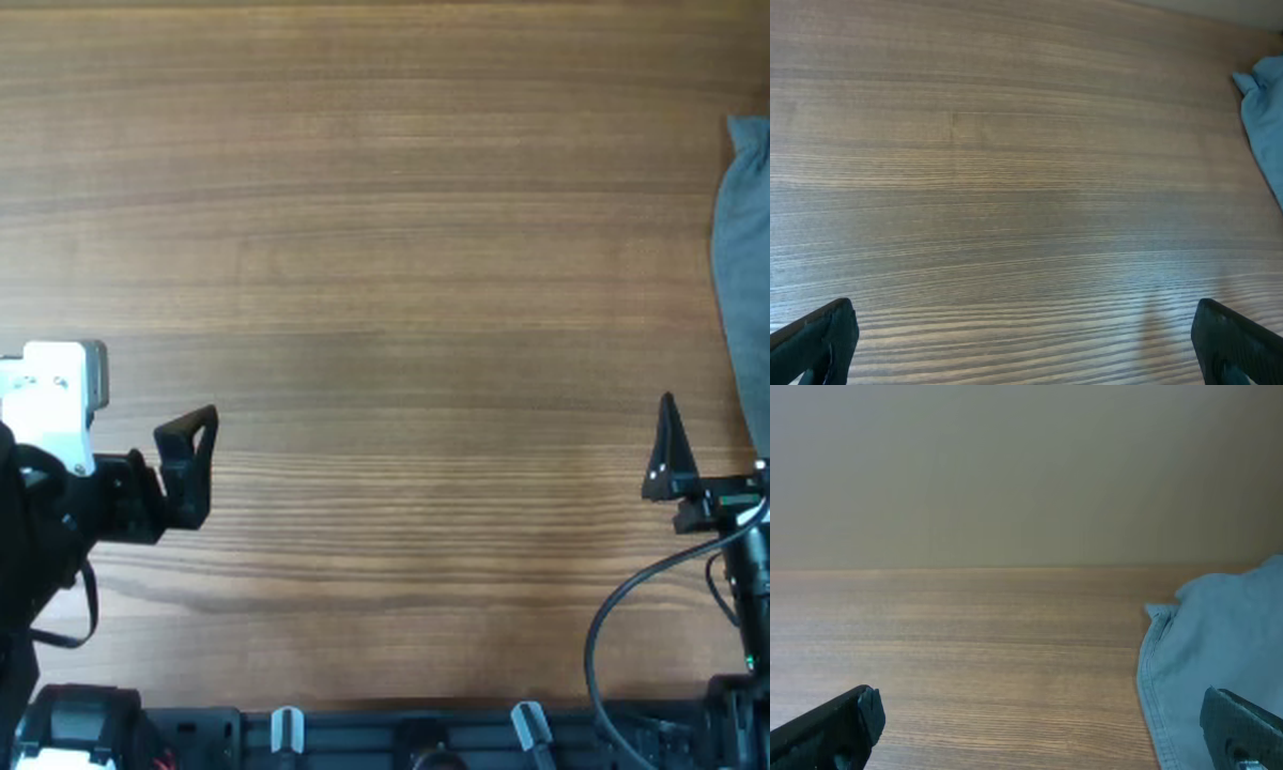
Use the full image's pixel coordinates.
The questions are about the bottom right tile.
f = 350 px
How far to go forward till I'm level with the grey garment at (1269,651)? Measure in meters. About 0.193 meters, forward only.
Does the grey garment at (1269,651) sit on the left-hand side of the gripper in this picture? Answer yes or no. No
